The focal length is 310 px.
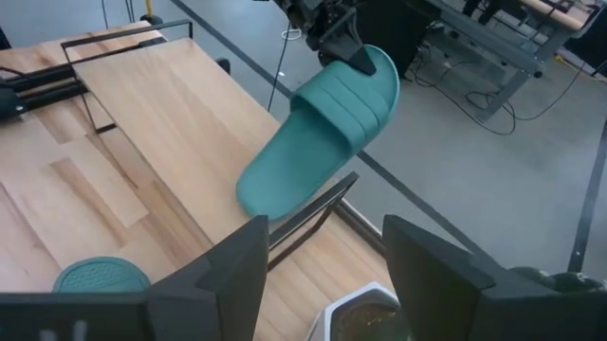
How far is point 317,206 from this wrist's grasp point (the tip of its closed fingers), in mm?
303

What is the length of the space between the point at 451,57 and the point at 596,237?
1.673 m

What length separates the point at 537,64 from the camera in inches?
81.01

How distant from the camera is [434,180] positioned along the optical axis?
2000mm

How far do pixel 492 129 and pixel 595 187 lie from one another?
895 mm

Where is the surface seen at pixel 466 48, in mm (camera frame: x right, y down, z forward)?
(1363, -1018, 2504)

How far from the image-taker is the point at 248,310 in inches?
3.10

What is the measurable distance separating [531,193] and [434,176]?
0.786 meters

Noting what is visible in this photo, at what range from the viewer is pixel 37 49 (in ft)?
2.089

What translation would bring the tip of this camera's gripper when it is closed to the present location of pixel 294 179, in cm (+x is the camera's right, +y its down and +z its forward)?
(-1.8, -0.9, 26.4)

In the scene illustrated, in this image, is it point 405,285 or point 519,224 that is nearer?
point 405,285

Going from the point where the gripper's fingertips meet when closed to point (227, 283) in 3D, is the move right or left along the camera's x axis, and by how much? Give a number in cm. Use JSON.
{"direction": "left", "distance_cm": 2.5}

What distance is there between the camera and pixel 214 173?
0.405 m

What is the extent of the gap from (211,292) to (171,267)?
459 millimetres

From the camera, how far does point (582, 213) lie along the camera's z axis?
7.160 feet

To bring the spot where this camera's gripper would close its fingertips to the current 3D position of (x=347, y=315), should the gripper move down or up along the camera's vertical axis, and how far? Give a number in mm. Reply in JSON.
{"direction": "down", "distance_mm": 148}

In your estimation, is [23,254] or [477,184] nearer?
[23,254]

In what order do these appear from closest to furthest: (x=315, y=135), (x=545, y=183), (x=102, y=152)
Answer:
(x=315, y=135), (x=102, y=152), (x=545, y=183)

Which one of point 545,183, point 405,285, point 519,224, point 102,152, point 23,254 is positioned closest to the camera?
point 405,285

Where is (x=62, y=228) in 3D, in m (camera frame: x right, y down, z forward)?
(-0.357, 0.085, 0.454)

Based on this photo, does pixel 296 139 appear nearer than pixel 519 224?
Yes

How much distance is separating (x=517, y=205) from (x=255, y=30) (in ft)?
7.742

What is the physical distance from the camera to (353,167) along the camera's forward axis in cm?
188.3

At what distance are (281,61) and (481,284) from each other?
2.450m

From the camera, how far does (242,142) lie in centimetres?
44.9

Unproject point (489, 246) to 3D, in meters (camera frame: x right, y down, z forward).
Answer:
(1.114, 0.441, 1.791)

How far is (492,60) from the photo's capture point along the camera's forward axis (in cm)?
248.3
